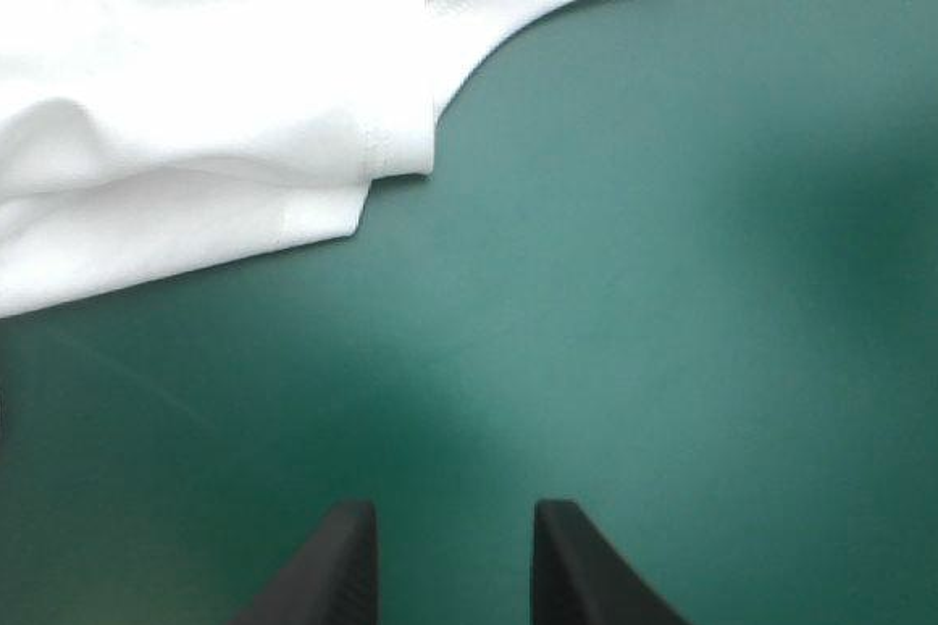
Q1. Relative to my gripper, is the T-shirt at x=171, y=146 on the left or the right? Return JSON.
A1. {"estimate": "left"}

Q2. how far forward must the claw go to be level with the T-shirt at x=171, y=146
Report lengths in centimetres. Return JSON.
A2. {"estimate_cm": 12.9}

